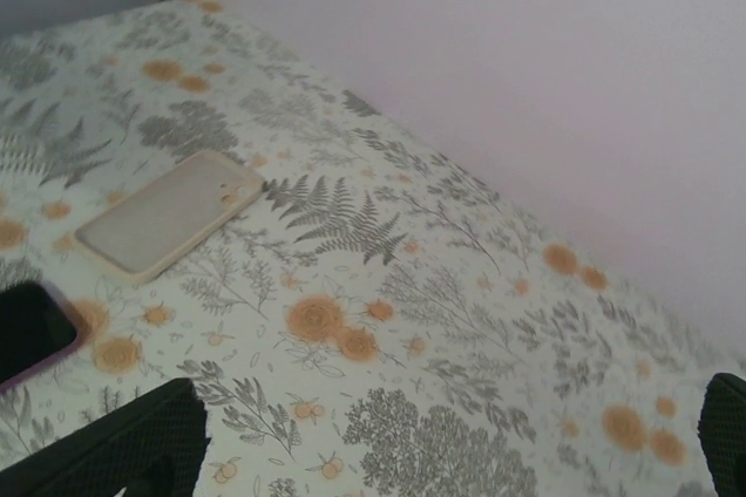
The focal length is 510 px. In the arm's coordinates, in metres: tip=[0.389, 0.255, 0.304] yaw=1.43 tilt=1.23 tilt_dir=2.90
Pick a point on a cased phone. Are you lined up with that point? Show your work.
Cased phone: pixel (150, 229)
Going straight down, the gripper lands: below the image
Offset right in the image ≈ -0.197 m
Offset up in the image ≈ 0.252 m
Image right, in the arm's axes = (cos(yaw), sin(yaw)) = (cos(1.43), sin(1.43)) = (0.140, 0.990)
Image up, in the arm's axes = (-sin(yaw), cos(yaw)) = (-0.990, 0.140)
Move = offset right × image right + offset up × image up = -0.197 × (0.140, 0.990) + 0.252 × (-0.990, 0.140) = (-0.277, -0.160) m
Target = tip + move = (0.389, 0.255) + (-0.277, -0.160) = (0.112, 0.095) m
Distance to move = √((-0.277)² + (-0.160)²) = 0.320 m
Lined up (within 0.02 m)? 0.320 ≥ 0.02, so no
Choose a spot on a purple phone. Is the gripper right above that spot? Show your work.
Purple phone: pixel (12, 332)
Going straight down, the gripper lands: below the image
Offset right in the image ≈ -0.242 m
Offset up in the image ≈ 0.140 m
Image right, in the arm's axes = (cos(yaw), sin(yaw)) = (cos(1.43), sin(1.43)) = (0.140, 0.990)
Image up, in the arm's axes = (-sin(yaw), cos(yaw)) = (-0.990, 0.140)
Move = offset right × image right + offset up × image up = -0.242 × (0.140, 0.990) + 0.140 × (-0.990, 0.140) = (-0.172, -0.220) m
Target = tip + move = (0.389, 0.255) + (-0.172, -0.220) = (0.217, 0.035) m
Distance to move = √((-0.172)² + (-0.220)²) = 0.279 m
Lined up (within 0.02 m)? 0.279 ≥ 0.02, so no
